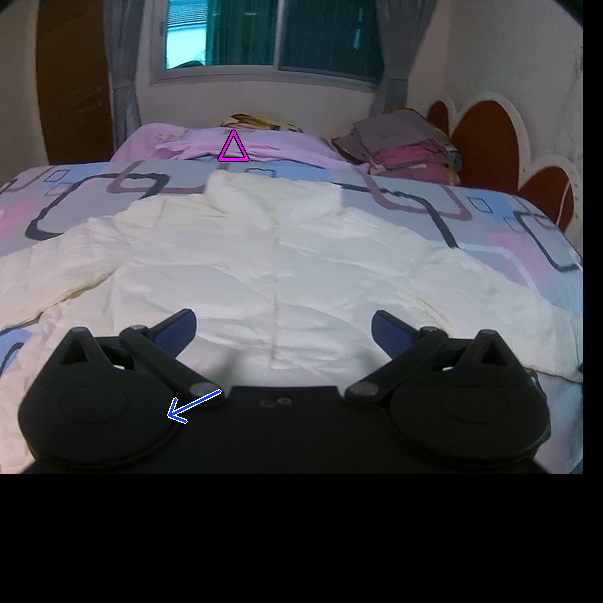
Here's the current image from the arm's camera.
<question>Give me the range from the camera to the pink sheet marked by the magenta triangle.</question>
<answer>73.1 cm</answer>
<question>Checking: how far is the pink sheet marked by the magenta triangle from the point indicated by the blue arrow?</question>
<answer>76.2 cm</answer>
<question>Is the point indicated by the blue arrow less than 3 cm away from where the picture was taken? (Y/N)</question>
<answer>N</answer>
